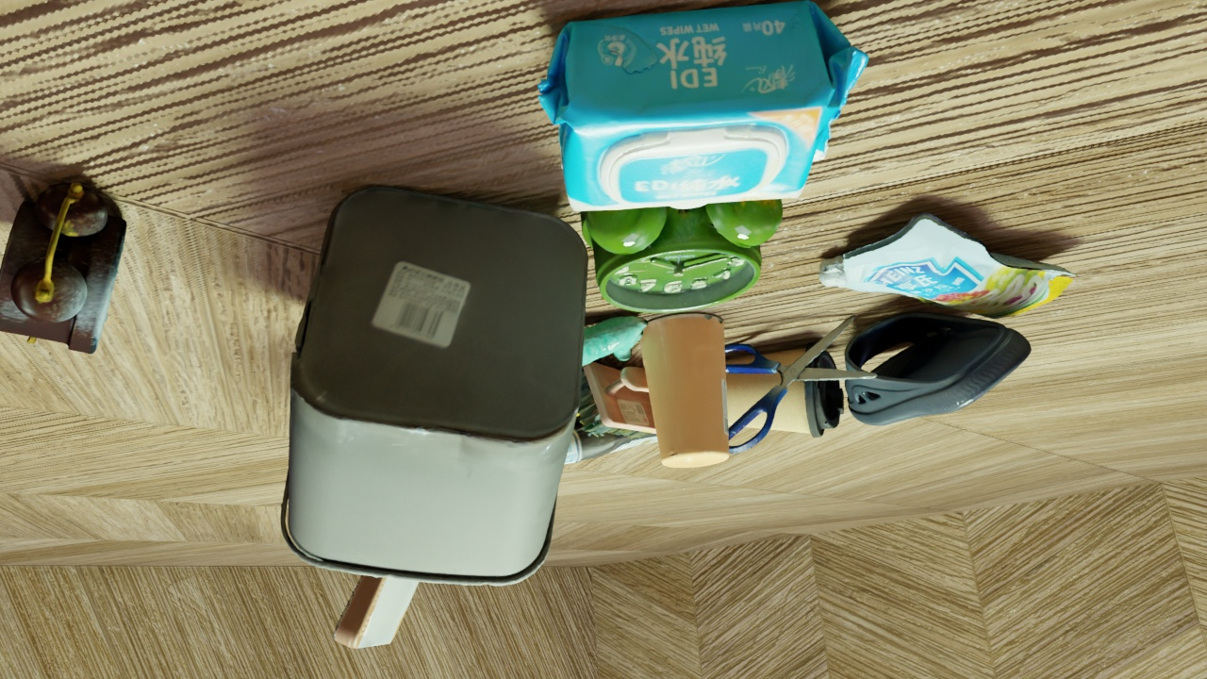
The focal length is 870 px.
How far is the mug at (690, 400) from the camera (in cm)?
76.0
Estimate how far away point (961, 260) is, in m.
0.634
